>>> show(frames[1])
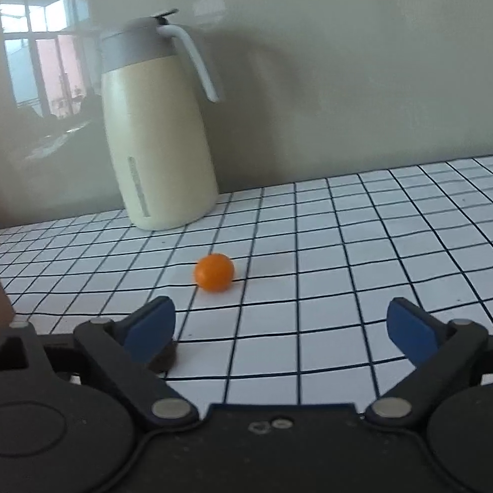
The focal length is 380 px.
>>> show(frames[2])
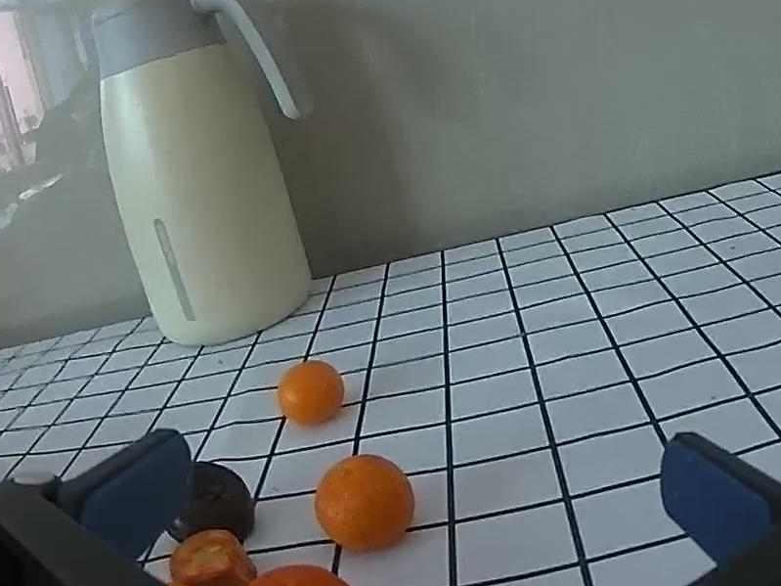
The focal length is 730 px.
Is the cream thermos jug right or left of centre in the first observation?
Left.
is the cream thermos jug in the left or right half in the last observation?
Left.
